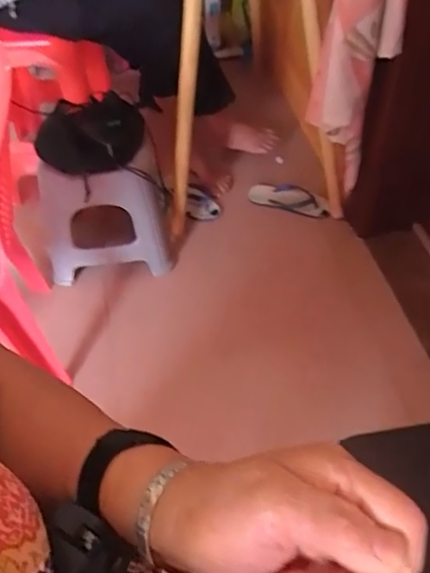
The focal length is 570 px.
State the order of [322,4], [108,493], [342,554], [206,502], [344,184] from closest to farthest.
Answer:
[342,554] → [206,502] → [108,493] → [322,4] → [344,184]

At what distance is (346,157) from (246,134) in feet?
1.255

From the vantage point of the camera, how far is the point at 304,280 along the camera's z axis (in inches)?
55.94

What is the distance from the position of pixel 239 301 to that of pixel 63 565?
1130 millimetres

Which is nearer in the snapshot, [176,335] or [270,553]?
[270,553]

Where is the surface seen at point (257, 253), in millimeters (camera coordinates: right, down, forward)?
(114, -88, 1520)

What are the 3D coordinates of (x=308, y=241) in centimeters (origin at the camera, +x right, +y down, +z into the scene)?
(25.6, -12.4, 155.9)

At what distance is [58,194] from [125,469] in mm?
1114

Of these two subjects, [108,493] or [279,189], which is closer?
[108,493]

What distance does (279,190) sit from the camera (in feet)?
5.538

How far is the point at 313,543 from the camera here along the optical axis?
0.739 feet

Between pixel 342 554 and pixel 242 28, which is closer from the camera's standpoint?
pixel 342 554

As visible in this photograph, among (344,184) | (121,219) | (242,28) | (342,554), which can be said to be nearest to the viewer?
(342,554)

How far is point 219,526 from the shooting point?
23.6cm

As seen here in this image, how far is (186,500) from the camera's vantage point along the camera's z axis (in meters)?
0.258

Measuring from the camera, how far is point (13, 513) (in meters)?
0.254

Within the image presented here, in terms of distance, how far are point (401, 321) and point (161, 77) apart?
2.987 ft

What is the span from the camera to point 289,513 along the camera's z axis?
0.225 meters

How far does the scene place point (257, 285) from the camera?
4.658 ft

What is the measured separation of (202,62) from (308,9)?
334 millimetres

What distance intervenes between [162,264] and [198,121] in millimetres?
489

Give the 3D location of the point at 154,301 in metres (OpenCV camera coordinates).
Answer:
(-0.147, 0.035, 1.394)

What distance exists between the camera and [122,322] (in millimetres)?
1358
